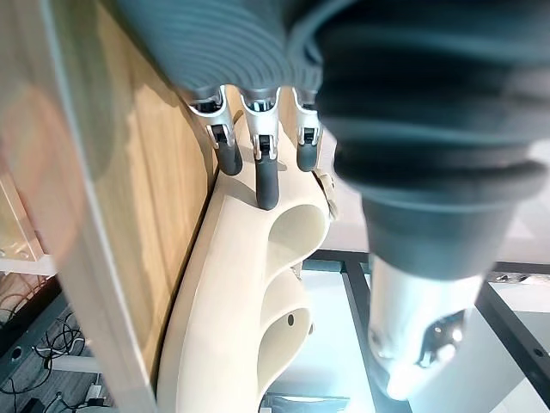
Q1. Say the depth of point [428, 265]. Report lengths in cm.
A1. 6.5

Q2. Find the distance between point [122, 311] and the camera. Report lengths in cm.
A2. 6.2

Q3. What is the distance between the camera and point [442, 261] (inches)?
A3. 2.4

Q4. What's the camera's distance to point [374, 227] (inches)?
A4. 2.8

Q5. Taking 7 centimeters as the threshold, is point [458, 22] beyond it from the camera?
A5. No.

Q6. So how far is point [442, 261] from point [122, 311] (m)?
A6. 0.077

